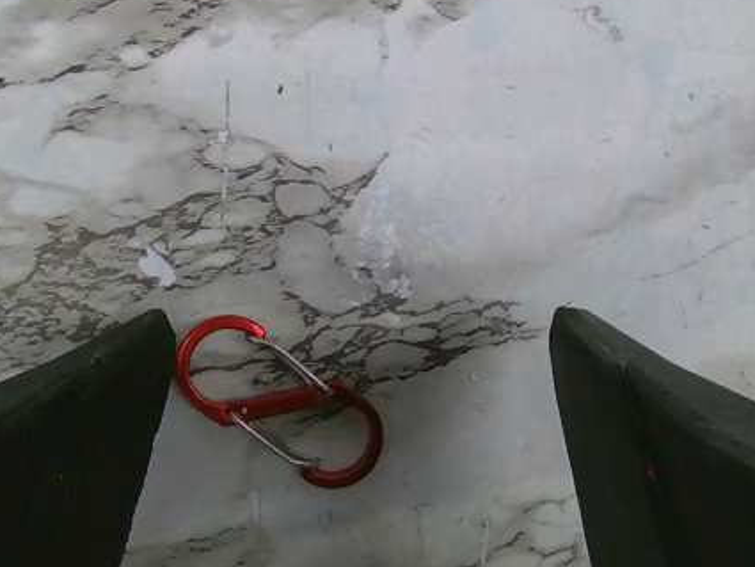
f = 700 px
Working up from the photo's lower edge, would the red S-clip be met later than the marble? No
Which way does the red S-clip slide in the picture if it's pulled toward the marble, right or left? Right
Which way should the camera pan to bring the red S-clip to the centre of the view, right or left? Left
